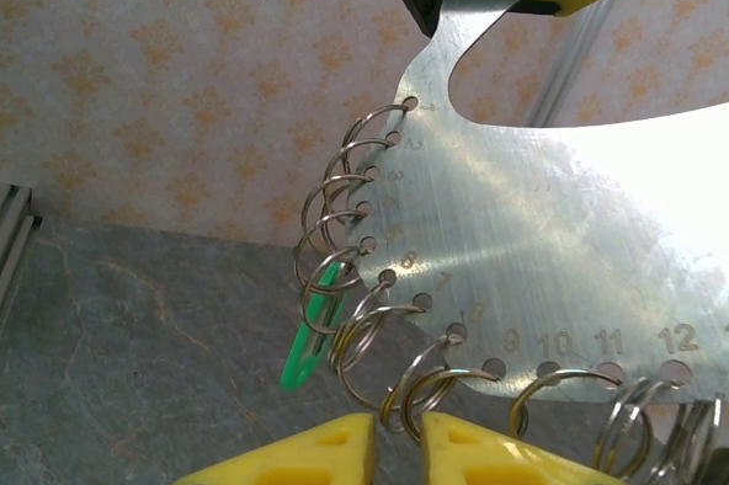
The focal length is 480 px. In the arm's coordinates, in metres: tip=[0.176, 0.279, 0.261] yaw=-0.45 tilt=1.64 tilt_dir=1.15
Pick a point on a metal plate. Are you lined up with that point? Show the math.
Metal plate: pixel (578, 246)
Going straight down, the gripper lands at: (400, 435)
Gap right in the image ≈ 0.017 m
Gap up in the image ≈ 0.008 m
Image right, in the arm's axes = (cos(yaw), sin(yaw)) = (cos(-0.45), sin(-0.45)) = (0.900, -0.435)
Image up, in the arm's axes = (-sin(yaw), cos(yaw)) = (0.435, 0.900)
Move = gap right × image right + gap up × image up = 0.017 × (0.900, -0.435) + 0.008 × (0.435, 0.900) = (0.019, 0.000) m
Target = tip + move = (0.176, 0.279) + (0.019, 0.000) = (0.195, 0.279) m
Distance to move = √(0.019² + 0.000²) = 0.019 m
Lined up (within 0.02 m)? 0.019 < 0.02, so yes
